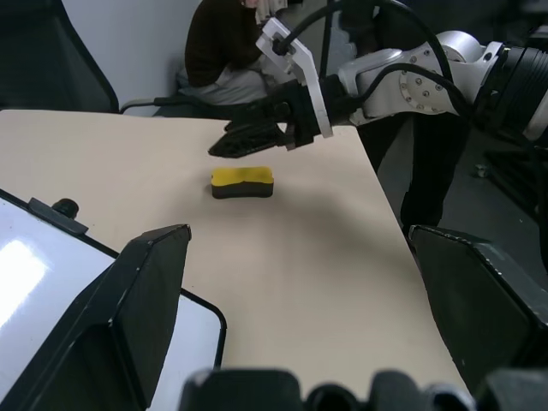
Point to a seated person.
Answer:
(223,42)

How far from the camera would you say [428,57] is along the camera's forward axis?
286 millimetres

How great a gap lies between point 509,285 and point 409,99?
0.292m

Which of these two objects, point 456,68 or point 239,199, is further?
point 239,199

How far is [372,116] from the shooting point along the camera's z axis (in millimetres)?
345

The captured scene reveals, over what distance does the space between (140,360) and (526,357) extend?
7.2cm

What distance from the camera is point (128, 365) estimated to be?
0.063 metres

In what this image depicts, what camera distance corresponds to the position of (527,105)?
26.0cm

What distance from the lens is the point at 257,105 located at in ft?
1.109

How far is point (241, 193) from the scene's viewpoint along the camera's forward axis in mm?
417

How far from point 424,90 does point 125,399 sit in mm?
322

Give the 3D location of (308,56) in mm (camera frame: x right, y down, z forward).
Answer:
(30, -136, 301)

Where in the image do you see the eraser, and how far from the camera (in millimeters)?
[242, 181], 411 millimeters

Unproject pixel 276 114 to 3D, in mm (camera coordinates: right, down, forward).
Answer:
(2, -91, 331)

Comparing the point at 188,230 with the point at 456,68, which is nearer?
the point at 188,230

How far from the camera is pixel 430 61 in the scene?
28.6 centimetres

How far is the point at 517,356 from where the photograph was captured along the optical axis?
61 mm

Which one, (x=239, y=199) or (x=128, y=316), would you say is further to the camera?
(x=239, y=199)
